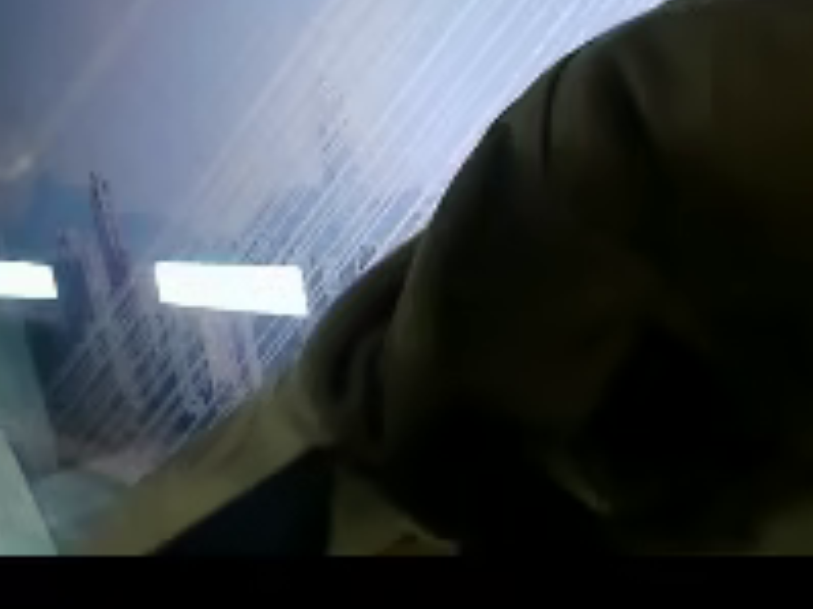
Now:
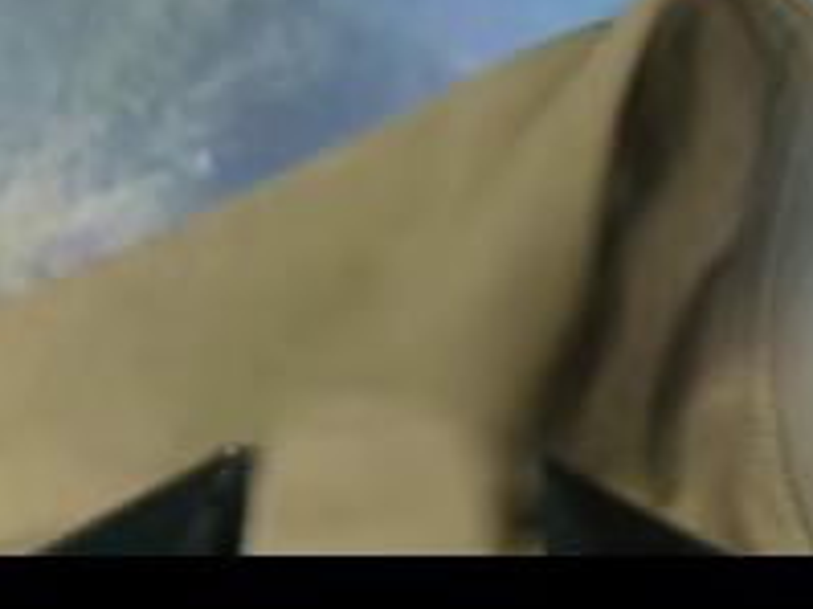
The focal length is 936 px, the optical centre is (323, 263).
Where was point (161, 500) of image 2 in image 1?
on the gripper
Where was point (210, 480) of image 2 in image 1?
on the gripper
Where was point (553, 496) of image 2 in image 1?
on the gripper
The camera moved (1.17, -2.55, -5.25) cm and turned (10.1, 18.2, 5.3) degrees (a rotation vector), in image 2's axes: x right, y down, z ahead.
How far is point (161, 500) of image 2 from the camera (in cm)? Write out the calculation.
Same point in image 1: it moves with the camera, so can't triangulate
Depth ≈ 13.3 cm
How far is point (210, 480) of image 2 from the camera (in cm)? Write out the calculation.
Same point in image 1: it moves with the camera, so can't triangulate
Depth ≈ 14.3 cm
